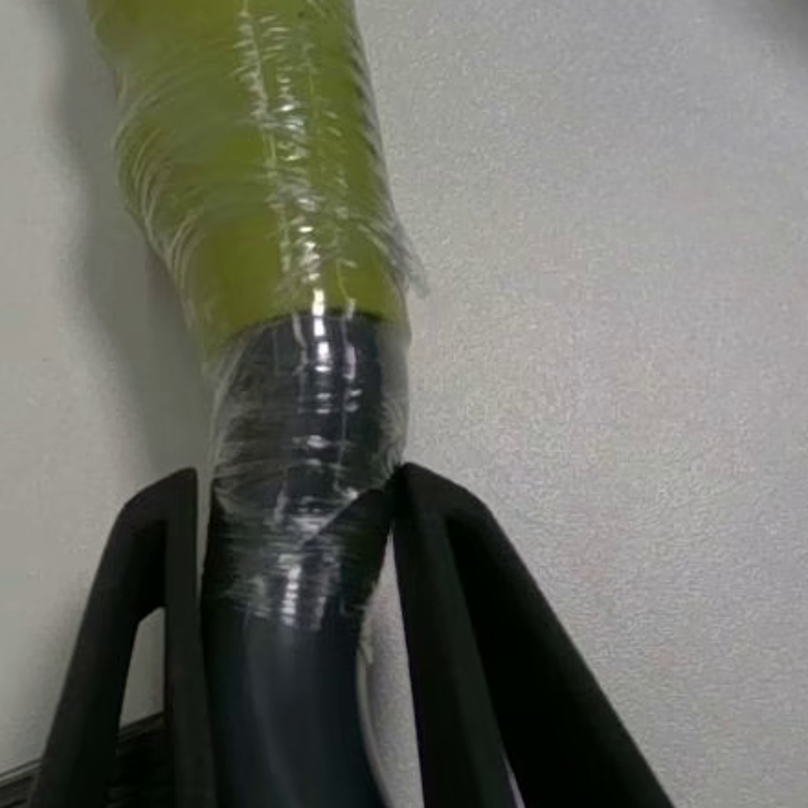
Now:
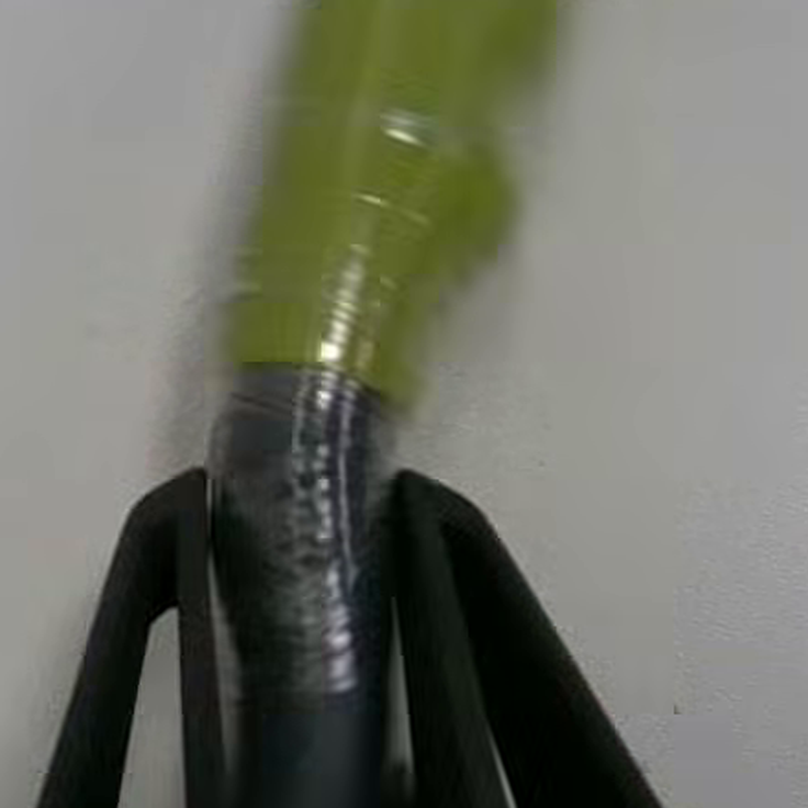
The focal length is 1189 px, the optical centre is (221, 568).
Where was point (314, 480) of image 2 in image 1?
moved
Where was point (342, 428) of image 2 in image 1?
moved
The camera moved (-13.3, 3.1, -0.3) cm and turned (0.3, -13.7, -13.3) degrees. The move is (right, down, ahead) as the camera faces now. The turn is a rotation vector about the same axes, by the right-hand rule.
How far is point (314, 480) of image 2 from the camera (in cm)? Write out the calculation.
Match in image 1: it moved, so can't triangulate
Depth ≈ 11.4 cm
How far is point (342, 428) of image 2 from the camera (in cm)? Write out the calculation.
Match in image 1: it moved, so can't triangulate
Depth ≈ 11.5 cm
